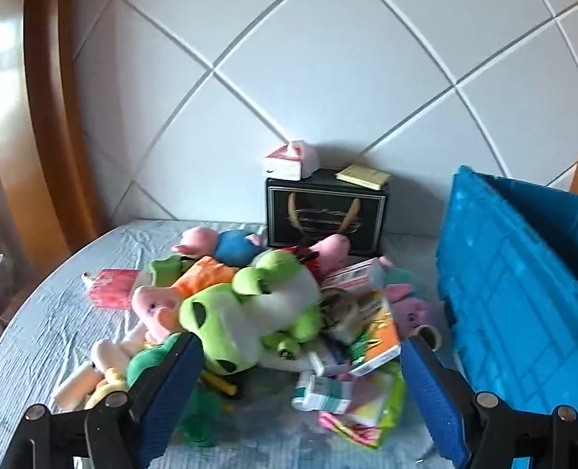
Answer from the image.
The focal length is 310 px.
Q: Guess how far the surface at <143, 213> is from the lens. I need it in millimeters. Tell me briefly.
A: Maybe 905 mm.
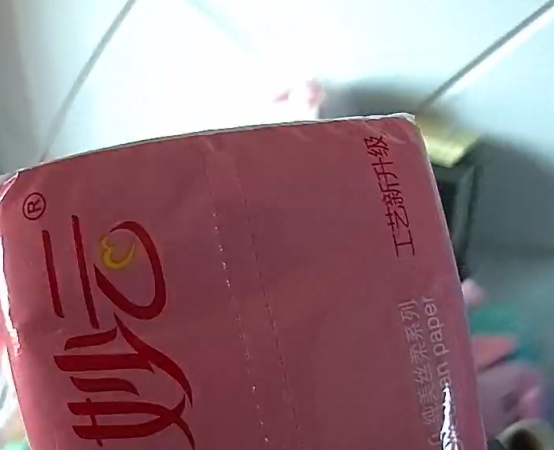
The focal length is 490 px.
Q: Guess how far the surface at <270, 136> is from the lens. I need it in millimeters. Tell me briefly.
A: Maybe 93 mm.
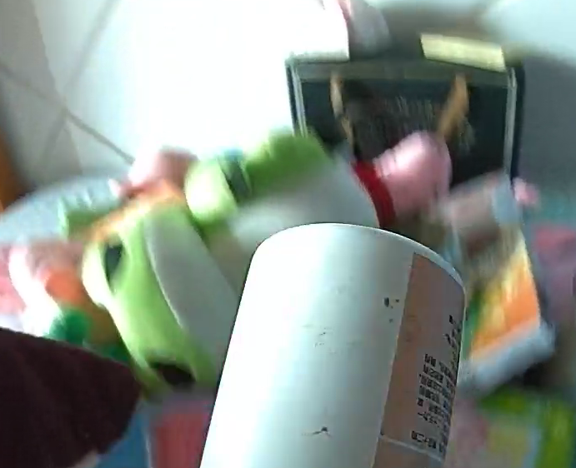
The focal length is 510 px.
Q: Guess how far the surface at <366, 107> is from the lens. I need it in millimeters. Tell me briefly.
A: Maybe 593 mm.
